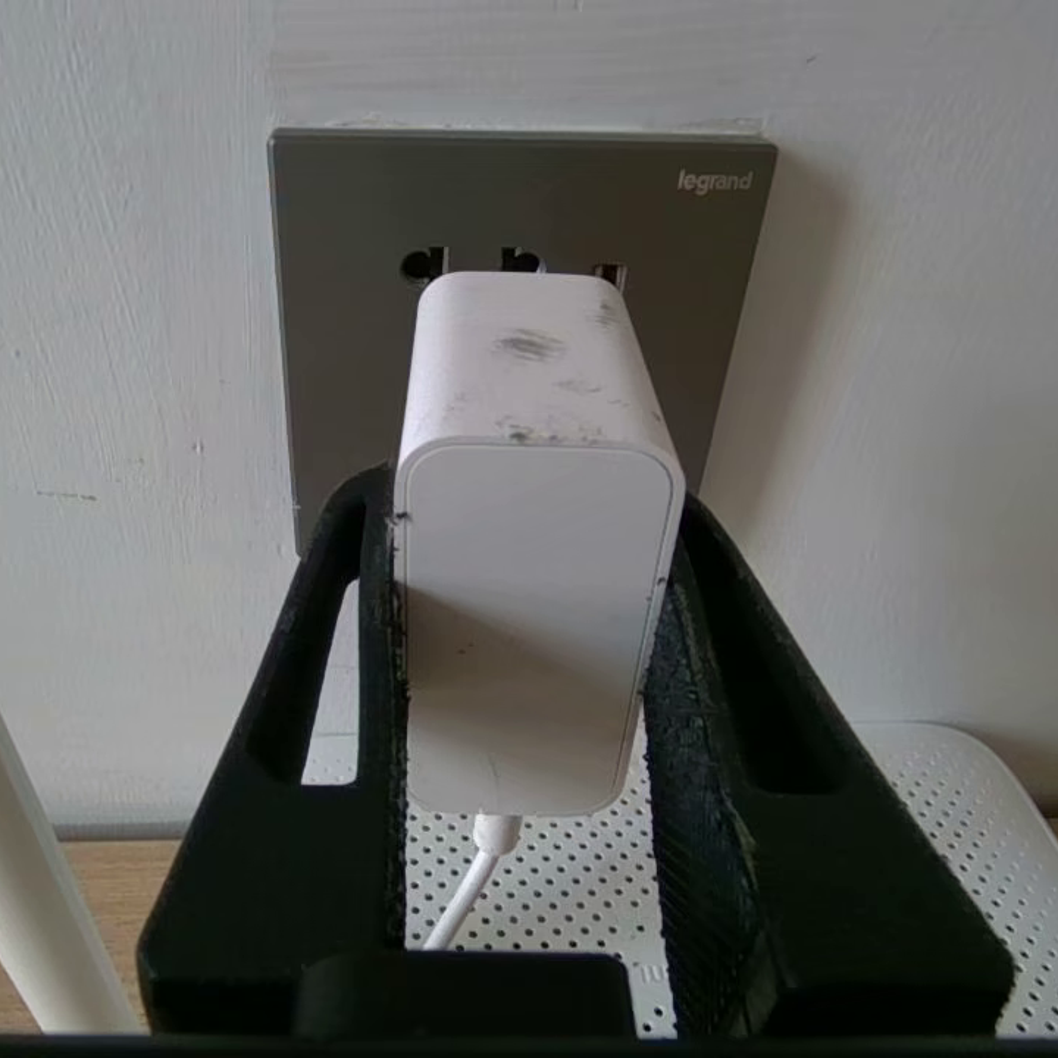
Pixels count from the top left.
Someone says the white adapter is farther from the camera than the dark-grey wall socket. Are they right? no
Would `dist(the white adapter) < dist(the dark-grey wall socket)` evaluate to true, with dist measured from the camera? yes
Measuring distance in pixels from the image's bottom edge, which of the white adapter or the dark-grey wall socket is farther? the dark-grey wall socket
